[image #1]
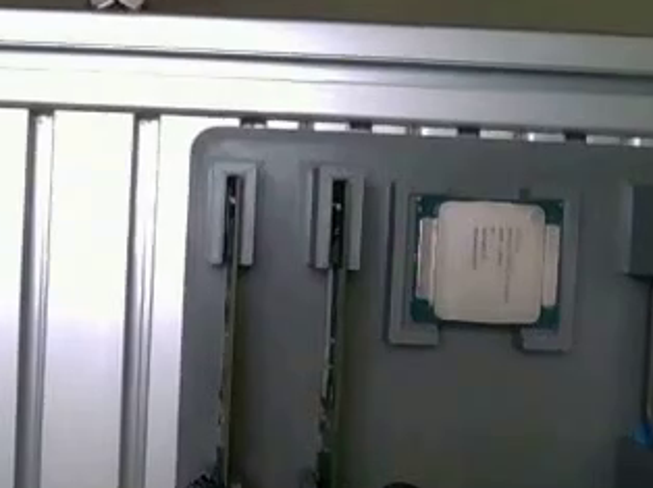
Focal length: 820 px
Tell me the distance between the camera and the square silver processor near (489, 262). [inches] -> 11.5
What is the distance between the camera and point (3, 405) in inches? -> 11.5
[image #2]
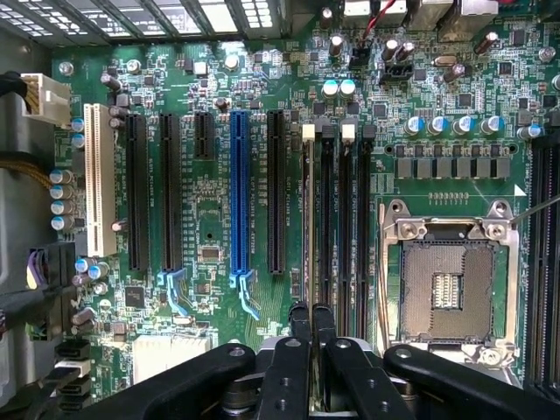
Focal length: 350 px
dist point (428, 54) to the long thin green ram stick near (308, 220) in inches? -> 4.4
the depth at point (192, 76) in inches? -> 7.8
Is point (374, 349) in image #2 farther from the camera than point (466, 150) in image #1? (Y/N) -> N
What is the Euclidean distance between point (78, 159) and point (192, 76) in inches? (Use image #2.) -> 3.3
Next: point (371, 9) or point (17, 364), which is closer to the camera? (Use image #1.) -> point (17, 364)
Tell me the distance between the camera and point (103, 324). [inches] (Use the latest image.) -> 8.3
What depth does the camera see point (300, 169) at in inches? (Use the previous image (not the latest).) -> 11.7
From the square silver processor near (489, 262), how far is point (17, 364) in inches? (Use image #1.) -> 6.9
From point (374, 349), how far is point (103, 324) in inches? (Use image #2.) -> 6.5
